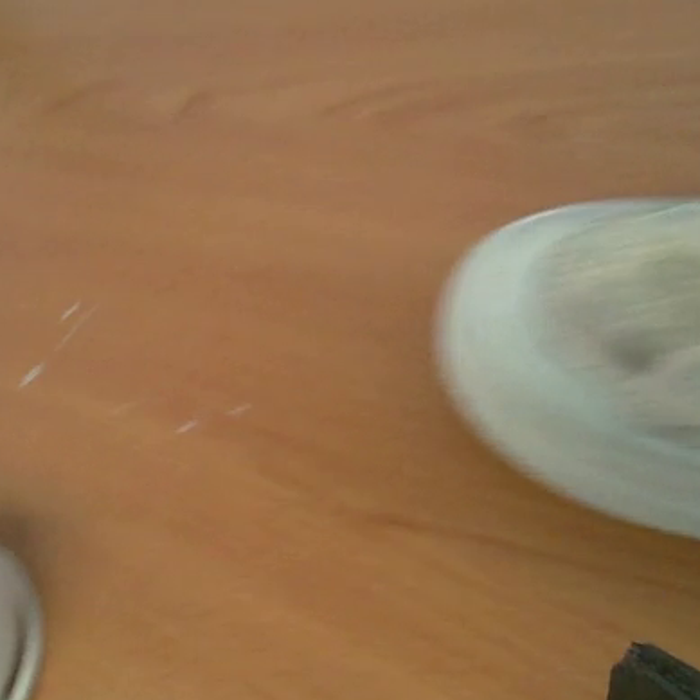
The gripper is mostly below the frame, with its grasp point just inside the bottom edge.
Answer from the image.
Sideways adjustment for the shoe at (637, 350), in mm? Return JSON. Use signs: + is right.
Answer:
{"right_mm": 107}
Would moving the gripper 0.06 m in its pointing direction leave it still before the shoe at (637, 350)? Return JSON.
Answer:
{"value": true}
